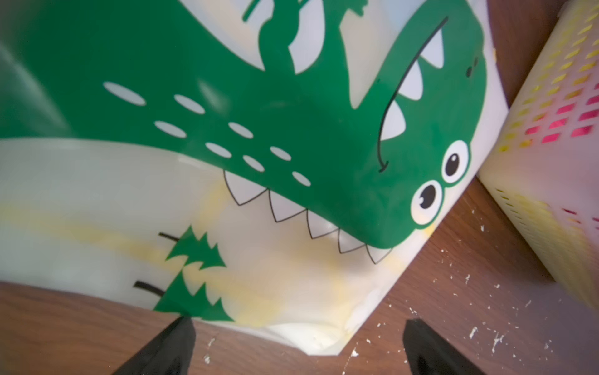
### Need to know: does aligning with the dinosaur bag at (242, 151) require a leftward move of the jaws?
yes

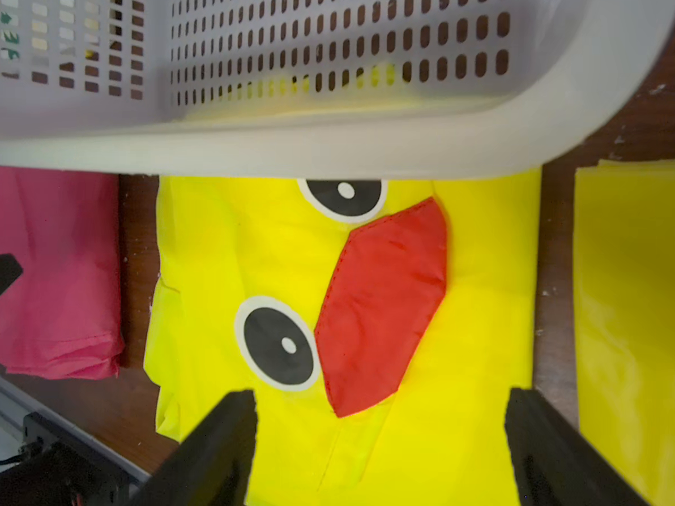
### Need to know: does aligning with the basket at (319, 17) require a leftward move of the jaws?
yes

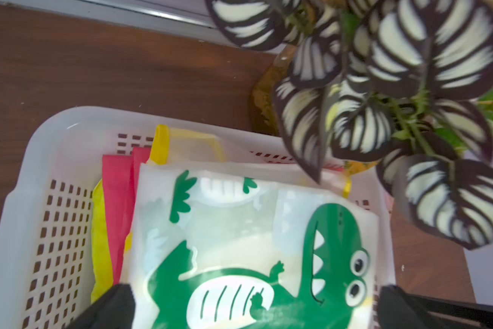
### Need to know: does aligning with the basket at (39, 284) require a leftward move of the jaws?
yes

